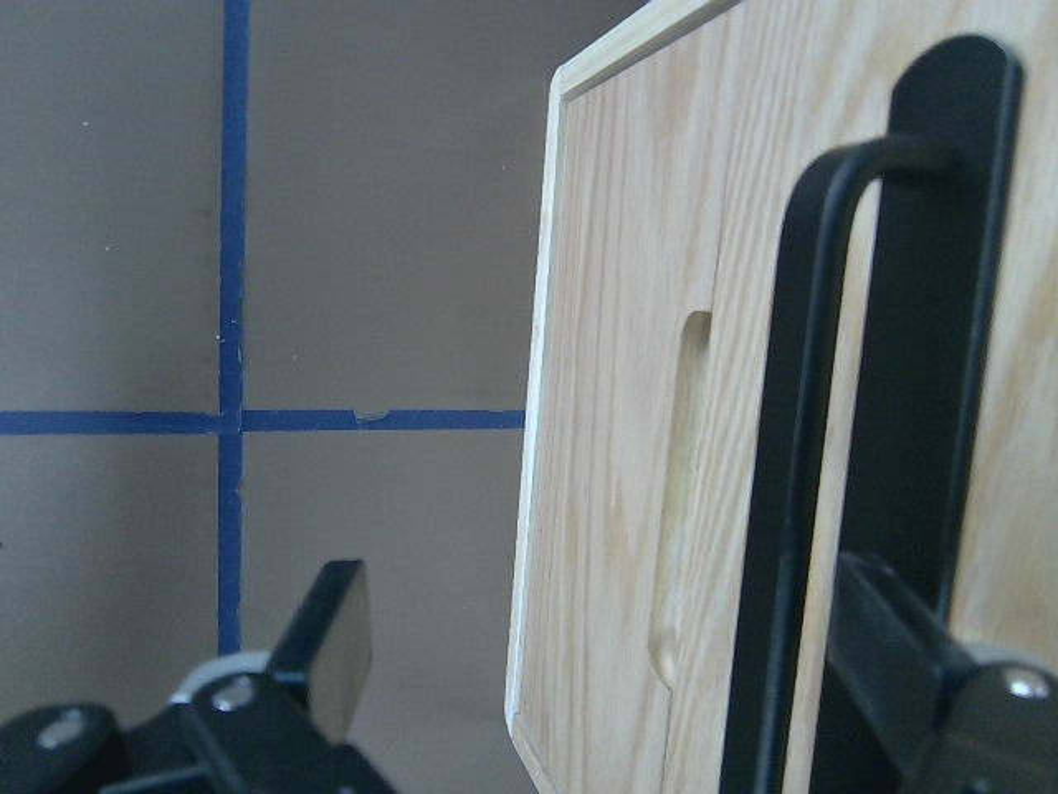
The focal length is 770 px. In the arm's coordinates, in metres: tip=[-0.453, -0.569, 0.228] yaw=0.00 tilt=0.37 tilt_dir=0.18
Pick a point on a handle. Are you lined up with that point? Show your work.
Handle: pixel (943, 156)
Spot straight below the gripper: (408, 413)
Gap right in the image ≈ 0.063 m
Gap up in the image ≈ 0.084 m
Image right, in the arm's axes = (cos(yaw), sin(yaw)) = (cos(0.00), sin(0.00)) = (1.000, 0.000)
Image up, in the arm's axes = (-sin(yaw), cos(yaw)) = (0.000, 1.000)
Move = gap right · image right + gap up · image up = 0.063 · (1.000, 0.000) + 0.084 · (0.000, 1.000) = (0.063, 0.084) m
Target = tip + move = (-0.453, -0.569) + (0.063, 0.084) = (-0.390, -0.485) m
Length of the move = √(0.063² + 0.084²) = 0.105 m
Lined up (within 0.02 m)? 0.105 ≥ 0.02, so no
